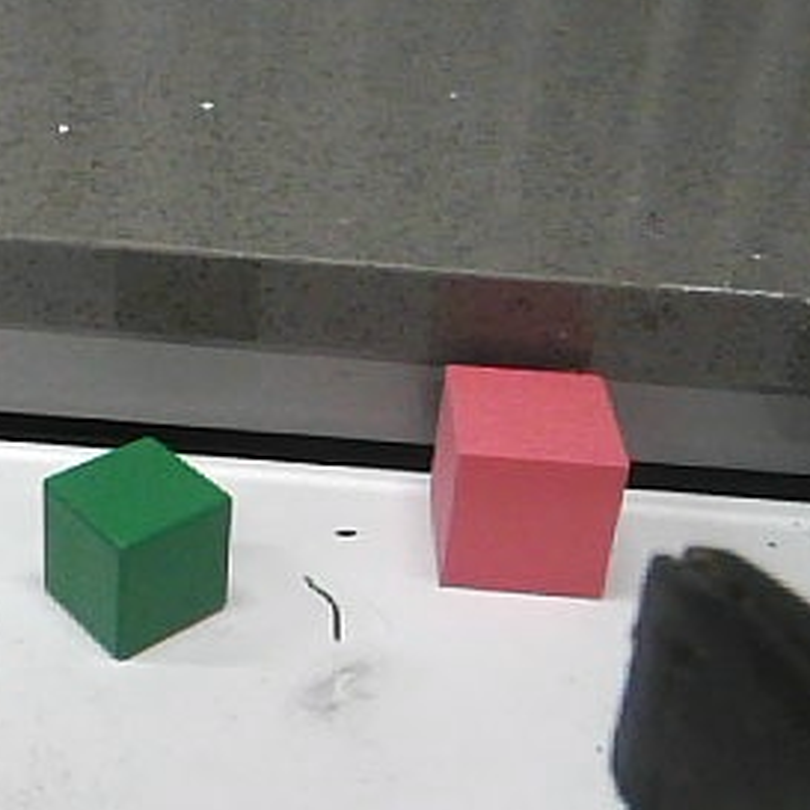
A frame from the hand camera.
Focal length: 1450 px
- I'd like to know the width of the green cube seen at (137, 529). In centimeters, please. Leave out the unit.
= 7.3
- From where this photo was taken, how far away is the red cube seen at (532, 461), in centimeters? Leave out the unit.
= 50.7
- What's the depth to the green cube seen at (137, 529), in centimeters? Leave out the unit.
= 48.0
